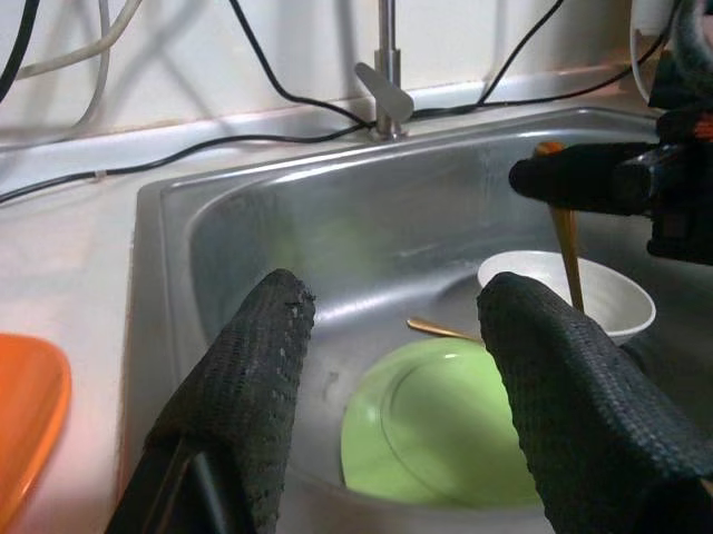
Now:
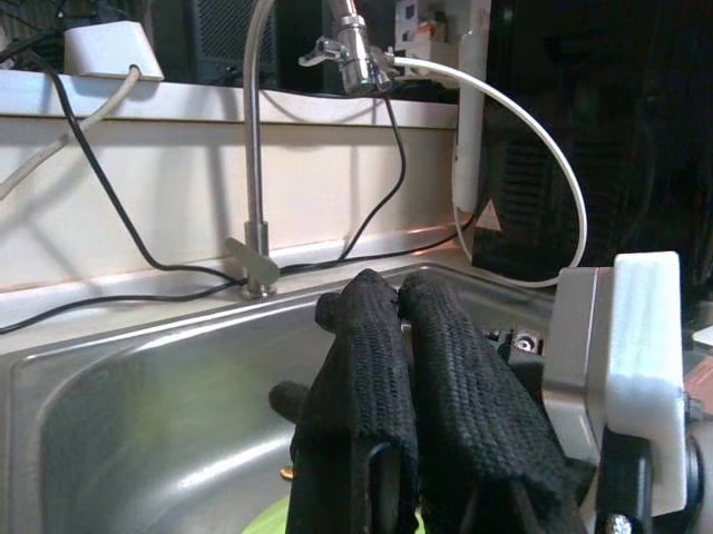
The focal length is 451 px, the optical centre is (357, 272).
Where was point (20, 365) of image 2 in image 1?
[167, 190]
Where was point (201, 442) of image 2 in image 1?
[332, 282]
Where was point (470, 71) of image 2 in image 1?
out of view
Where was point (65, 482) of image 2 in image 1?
[214, 291]
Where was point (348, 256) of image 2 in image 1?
[487, 100]
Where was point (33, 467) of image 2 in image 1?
[186, 267]
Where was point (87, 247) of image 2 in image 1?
[216, 82]
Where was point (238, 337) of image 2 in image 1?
[369, 178]
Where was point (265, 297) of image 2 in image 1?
[396, 138]
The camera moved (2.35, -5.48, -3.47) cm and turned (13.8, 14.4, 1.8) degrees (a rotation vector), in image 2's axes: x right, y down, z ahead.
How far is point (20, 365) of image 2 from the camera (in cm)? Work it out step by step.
Match in image 1: (167, 190)
Lens distortion: small
Corrected for the turn = (167, 190) rotated by (-13.8, -14.4, -1.8) degrees = (17, 305)
Shift in y = 305 - 365 = -60 px
Pixels from centre = 305 - 272 = 33 px
Depth = (focal length * move down - pixels from centre * move ahead) / shift = (451 * (-5.48) - 33 * (-3.47)) / (-60) = (-2471.48 - (-114.51)) / (-60) = -2356.97 / (-60) = 39.3 cm
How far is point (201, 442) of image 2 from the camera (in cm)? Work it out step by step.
Match in image 1: (332, 282)
Lens distortion: small
Corrected for the turn = (332, 282) rotated by (-13.8, -14.4, -1.8) degrees = (213, 400)
Shift in y = 400 - 442 = -42 px
Pixels from centre = 400 - 272 = 128 px
Depth = (focal length * move down - pixels from centre * move ahead) / shift = (451 * (-5.48) - 128 * (-3.47)) / (-42) = (-2471.48 - (-444.16)) / (-42) = -2027.32 / (-42) = 48.3 cm
